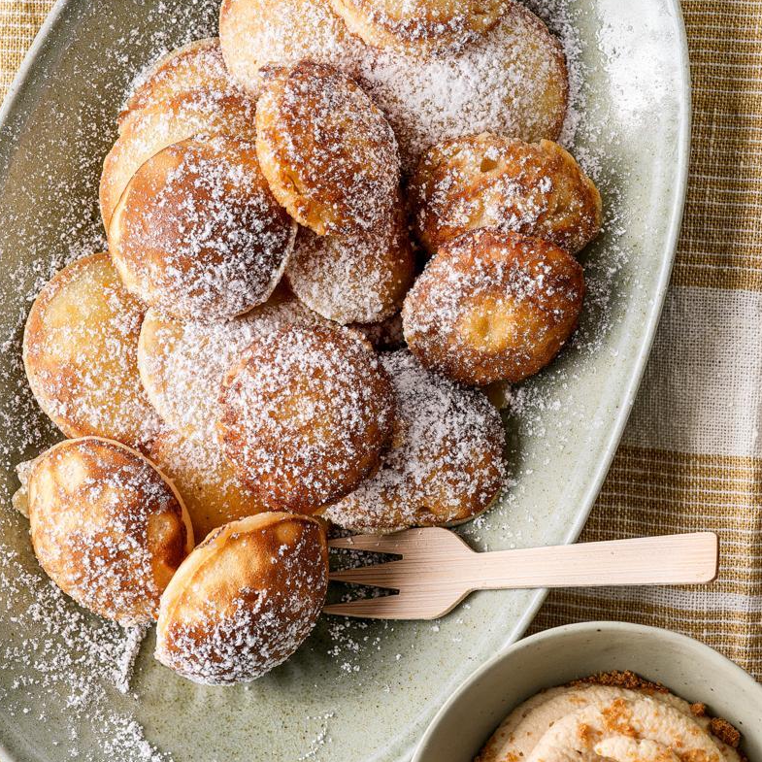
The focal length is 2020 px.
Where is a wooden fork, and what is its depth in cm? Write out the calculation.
Position in the image: (466, 571)
Edges: (333, 580), (718, 555)
Size in pixels = √((718 − 333)² + (580 − 555)²) = 386 px
True size ≈ 9.7 cm
Depth = focal length × true size / size in pixels = 2020 × 9.7 / 386 = 50.8 cm
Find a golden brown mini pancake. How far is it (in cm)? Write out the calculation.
Position in the image: (476, 87)
Edges: (380, 105), (567, 69)
Size in pixels = √((567 − 380)² + (105 − 69)²) = 190 px
True size ≈ 4.9 cm
Depth = focal length × true size / size in pixels = 2020 × 4.9 / 190 = 52.1 cm
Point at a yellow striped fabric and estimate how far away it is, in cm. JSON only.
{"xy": [682, 408], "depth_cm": 53.6}
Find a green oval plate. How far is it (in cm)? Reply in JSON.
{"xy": [54, 218], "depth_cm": 52.5}
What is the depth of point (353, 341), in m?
0.506
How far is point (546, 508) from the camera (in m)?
0.512
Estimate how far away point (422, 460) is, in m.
0.507
